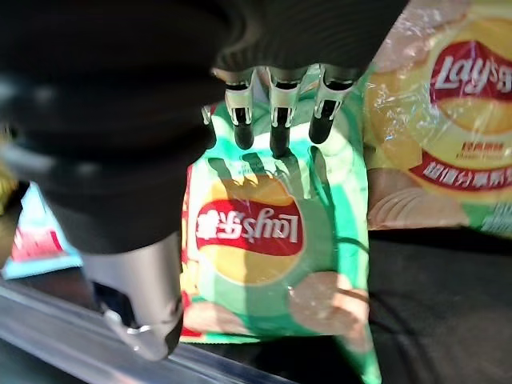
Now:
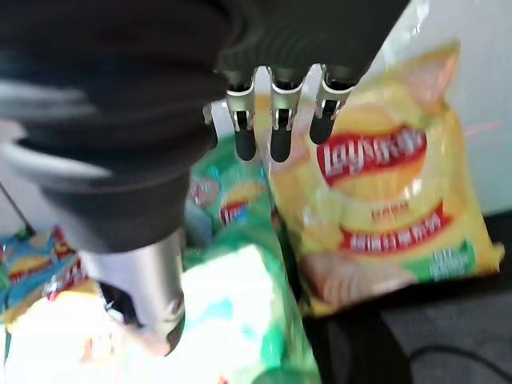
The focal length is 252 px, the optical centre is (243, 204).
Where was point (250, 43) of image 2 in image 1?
on the gripper
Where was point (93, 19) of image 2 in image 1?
on the gripper
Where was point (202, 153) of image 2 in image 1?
on the gripper
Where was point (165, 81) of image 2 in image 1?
on the gripper
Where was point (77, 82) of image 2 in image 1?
on the gripper
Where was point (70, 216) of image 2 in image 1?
on the gripper
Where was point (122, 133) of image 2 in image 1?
on the gripper
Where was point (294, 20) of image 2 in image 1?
on the gripper
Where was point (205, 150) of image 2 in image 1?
on the gripper
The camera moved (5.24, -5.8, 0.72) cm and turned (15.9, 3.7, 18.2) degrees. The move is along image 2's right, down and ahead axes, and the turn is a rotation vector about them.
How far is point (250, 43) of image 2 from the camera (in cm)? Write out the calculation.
Same point in image 1: it moves with the camera, so can't triangulate
Estimated depth: about 6.7 cm
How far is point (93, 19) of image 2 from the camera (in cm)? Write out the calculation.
Same point in image 1: it moves with the camera, so can't triangulate
Estimated depth: about 3.8 cm
